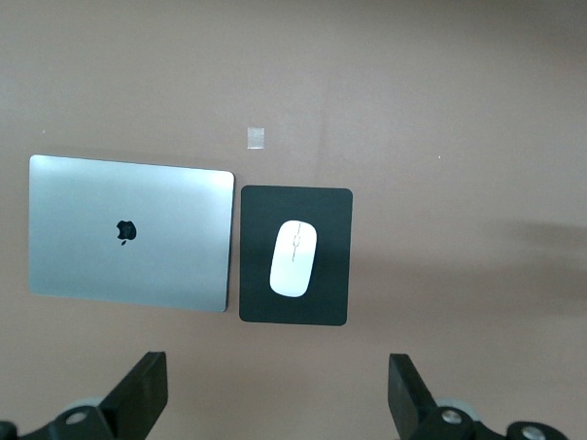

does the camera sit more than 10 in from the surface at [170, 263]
Yep
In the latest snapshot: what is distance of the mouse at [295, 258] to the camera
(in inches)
21.5 in
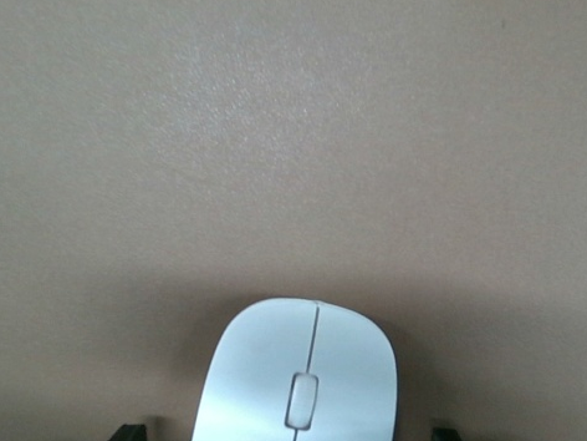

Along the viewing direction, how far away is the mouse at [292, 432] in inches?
5.4 in
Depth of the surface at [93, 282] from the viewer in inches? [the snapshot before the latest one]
22.7 in
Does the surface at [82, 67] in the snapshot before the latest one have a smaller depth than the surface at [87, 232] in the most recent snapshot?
Nope
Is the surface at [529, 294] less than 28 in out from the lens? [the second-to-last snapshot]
Yep
